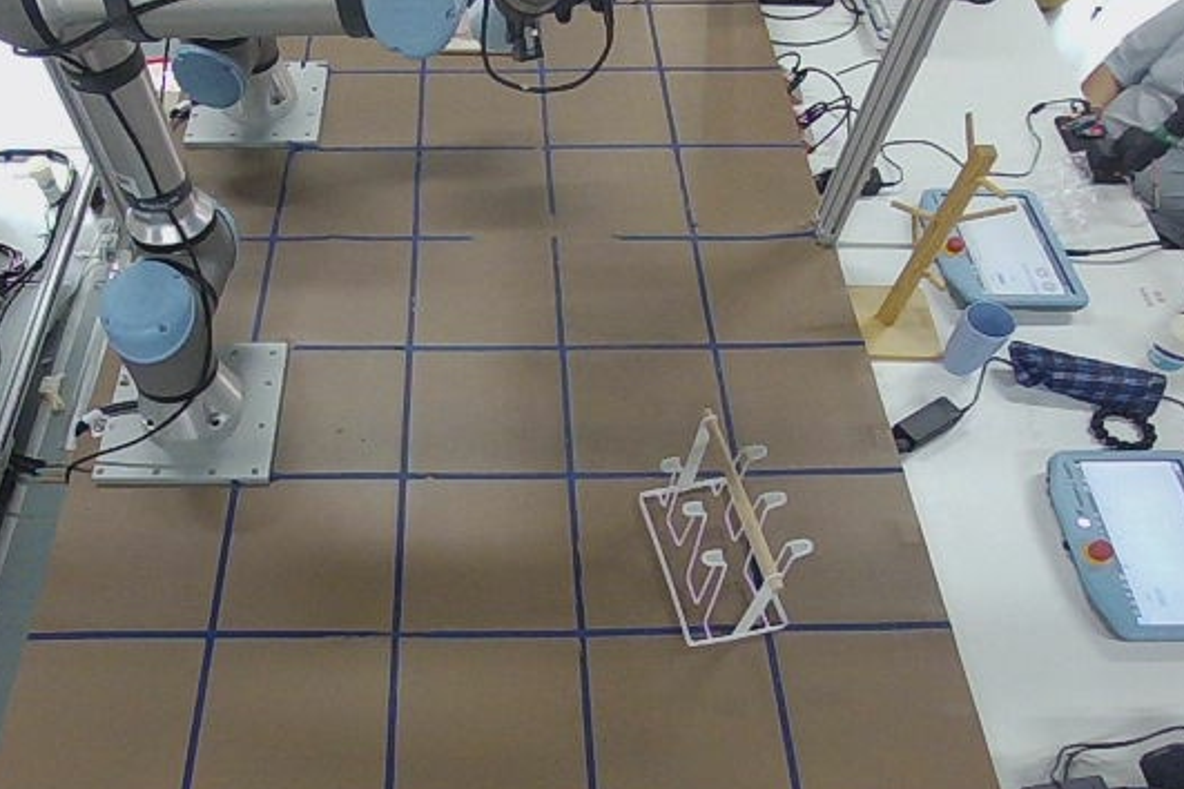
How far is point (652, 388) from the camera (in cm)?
126.0
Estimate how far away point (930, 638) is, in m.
1.054
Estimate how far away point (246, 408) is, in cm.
121.2
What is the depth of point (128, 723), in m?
1.006
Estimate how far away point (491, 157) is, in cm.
152.5
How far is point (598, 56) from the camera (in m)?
1.694
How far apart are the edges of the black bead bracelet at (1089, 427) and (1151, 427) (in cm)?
9.5
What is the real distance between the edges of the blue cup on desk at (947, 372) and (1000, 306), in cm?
12.3
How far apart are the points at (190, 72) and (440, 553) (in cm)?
90.1
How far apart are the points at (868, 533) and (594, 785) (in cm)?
52.0
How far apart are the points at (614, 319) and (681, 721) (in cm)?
65.3
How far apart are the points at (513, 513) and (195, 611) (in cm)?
44.6
